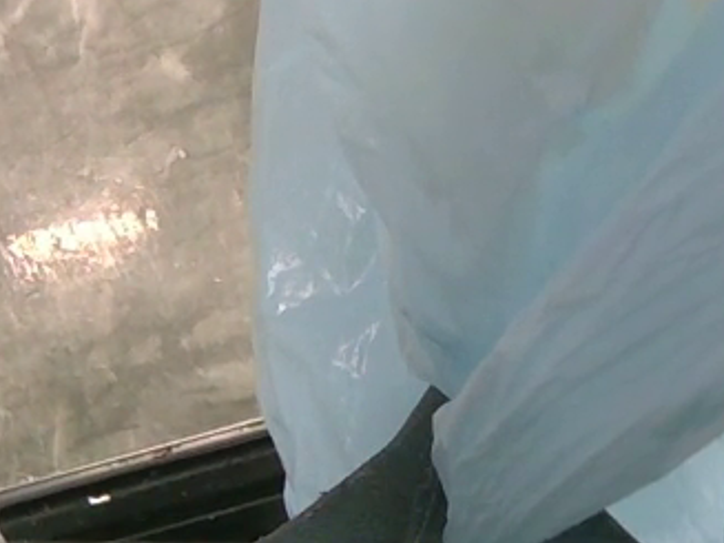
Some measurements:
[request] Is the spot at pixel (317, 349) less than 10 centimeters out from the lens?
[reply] no
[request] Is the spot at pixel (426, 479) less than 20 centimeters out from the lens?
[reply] yes
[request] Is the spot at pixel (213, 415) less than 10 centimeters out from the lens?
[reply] no
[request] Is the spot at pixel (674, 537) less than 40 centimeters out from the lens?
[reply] yes
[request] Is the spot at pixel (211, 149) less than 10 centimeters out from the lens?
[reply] no
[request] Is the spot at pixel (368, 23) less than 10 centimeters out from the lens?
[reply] no
